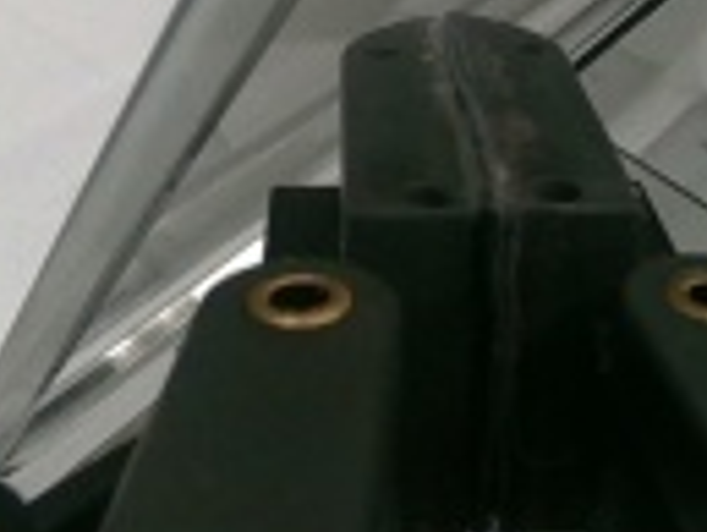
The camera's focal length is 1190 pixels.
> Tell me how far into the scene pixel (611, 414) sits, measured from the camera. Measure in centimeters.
Roughly 8.2 centimeters
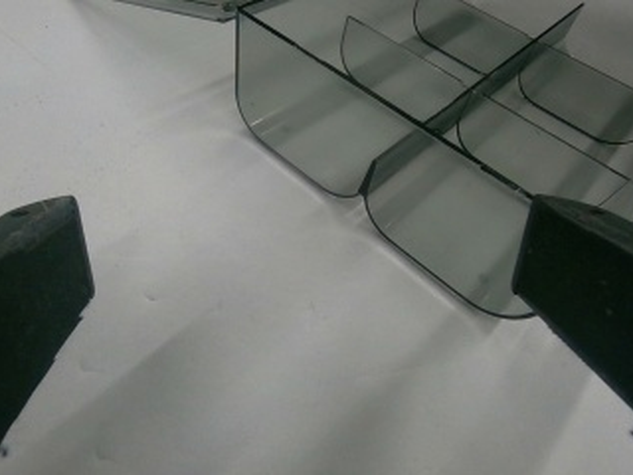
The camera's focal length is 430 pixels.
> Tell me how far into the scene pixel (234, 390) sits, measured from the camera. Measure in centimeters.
Roughly 10.8 centimeters
